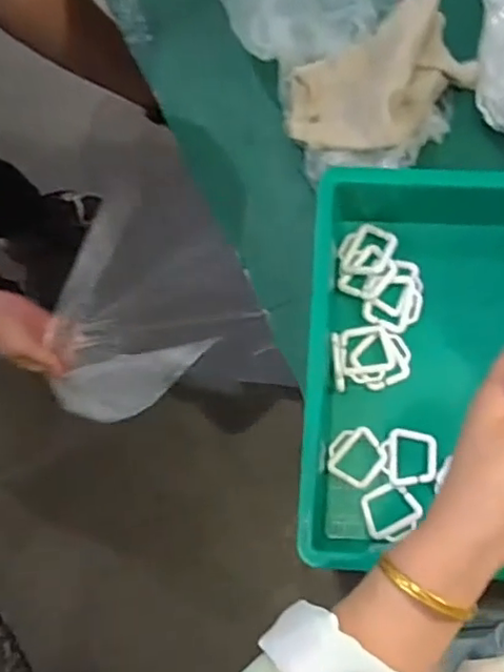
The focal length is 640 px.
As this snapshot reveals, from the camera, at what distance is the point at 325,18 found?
67.4 cm

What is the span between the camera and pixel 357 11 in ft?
2.18

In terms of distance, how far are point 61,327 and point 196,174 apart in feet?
0.93

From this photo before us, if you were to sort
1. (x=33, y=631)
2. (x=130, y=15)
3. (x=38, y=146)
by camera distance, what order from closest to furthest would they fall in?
1. (x=130, y=15)
2. (x=33, y=631)
3. (x=38, y=146)

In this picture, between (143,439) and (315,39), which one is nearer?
(315,39)

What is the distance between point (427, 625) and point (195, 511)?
122.1 centimetres

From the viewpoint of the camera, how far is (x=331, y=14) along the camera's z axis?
67.3 centimetres

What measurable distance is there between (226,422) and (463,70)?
0.97m

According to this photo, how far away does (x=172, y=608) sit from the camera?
4.730ft

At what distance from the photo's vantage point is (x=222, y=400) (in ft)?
4.81

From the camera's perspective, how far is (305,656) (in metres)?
0.31

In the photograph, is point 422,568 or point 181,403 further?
point 181,403

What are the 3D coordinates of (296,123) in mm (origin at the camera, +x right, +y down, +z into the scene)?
(45, -193, 639)

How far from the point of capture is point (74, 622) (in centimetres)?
143.5

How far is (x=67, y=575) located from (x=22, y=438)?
328mm

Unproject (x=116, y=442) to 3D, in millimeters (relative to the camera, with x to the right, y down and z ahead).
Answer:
(-304, 249, 1496)

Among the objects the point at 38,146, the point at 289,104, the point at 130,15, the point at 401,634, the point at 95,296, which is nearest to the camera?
the point at 401,634

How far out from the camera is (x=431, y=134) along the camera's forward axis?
2.135 feet

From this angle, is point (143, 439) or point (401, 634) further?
point (143, 439)

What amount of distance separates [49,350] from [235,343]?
24.60 inches

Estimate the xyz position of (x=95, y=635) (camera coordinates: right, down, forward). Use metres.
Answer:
(-0.358, 0.686, 1.433)

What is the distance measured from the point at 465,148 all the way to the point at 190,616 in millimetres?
1194

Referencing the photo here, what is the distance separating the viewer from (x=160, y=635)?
1429 millimetres
